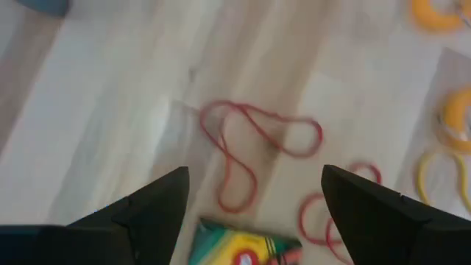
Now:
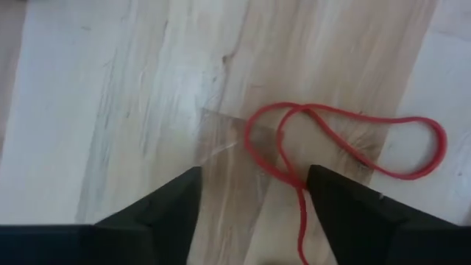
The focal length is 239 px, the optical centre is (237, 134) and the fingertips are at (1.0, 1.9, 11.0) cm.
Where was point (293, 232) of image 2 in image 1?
[218, 183]
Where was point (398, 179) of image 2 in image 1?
[295, 157]
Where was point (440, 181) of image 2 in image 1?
[319, 159]
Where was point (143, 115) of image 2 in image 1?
[131, 103]
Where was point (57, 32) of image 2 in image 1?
[82, 41]
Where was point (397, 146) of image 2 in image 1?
[295, 136]
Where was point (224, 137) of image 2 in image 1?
[186, 120]
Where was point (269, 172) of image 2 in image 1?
[213, 147]
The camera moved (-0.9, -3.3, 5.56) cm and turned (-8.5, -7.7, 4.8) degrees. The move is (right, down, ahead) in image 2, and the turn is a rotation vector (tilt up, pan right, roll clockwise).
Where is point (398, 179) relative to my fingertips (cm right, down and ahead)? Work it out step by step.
Match in image 1: (295, 157)
Lens distortion: small
With the camera's turn undone = (295, 157) rotated by (8.5, 7.7, -4.8) degrees = (331, 115)
Disparity in x = 331 - 398 = -67 px
Pixels from centre = 331 - 237 = 94 px
Depth = (focal length × move right - pixels from centre × move ahead) / disparity = (239 × (-0.9) - 94 × 5.56) / (-67) = (-215.1 - 522.64) / (-67) = -737.74 / (-67) = 11.0 cm
Right of the camera = (x - centre x) × depth / focal length = (398 - 237) × 11.0 / 239 = 7.4 cm
Down from the camera = (y - centre y) × depth / focal length = (179 - 134) × 11.0 / 239 = 2.1 cm
Offset = (right, down, depth) - fingertips = (7.4, 2.1, 11.0) - (1.0, 1.9, 11.0) = (6.4, 0.2, 0.0) cm
Would the fingertips close on that exact spot? no
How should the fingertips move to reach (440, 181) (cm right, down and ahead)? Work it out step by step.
Match in image 1: (319, 159)
Lens distortion: small
With the camera's turn undone = (319, 159) rotated by (8.5, 7.7, -4.8) degrees = (357, 115)
Disparity in x = 357 - 440 = -83 px
Pixels from centre = 357 - 237 = 120 px
Depth = (focal length × move right - pixels from centre × move ahead) / disparity = (239 × (-0.9) - 120 × 5.56) / (-83) = (-215.1 - 667.2) / (-83) = -882.3 / (-83) = 10.6 cm
Right of the camera = (x - centre x) × depth / focal length = (440 - 237) × 10.6 / 239 = 9.0 cm
Down from the camera = (y - centre y) × depth / focal length = (181 - 134) × 10.6 / 239 = 2.1 cm
Offset = (right, down, depth) - fingertips = (9.0, 2.1, 10.6) - (1.0, 1.9, 11.0) = (8.0, 0.2, -0.4) cm
Would the fingertips close on that exact spot? no
